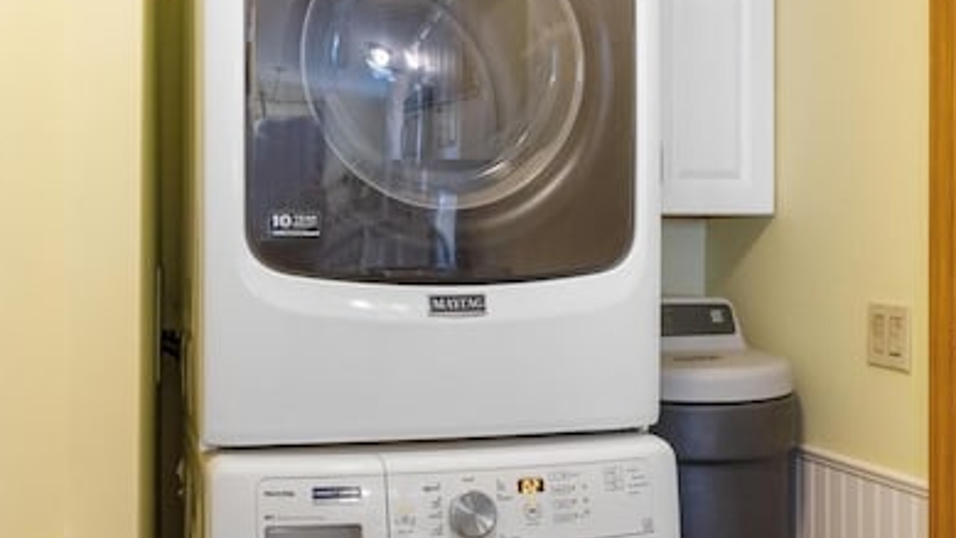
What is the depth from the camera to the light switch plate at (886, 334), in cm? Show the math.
Edge pixels: (889, 303), (889, 370)
Physical size parallel to the image plane: about 11.7 cm
Size in the image = 370 - 303 = 67 px
Focal length: about 880 px
Depth = focal length * physical size / size in the image = 880 * 11.7 / 67 = 153.7 cm
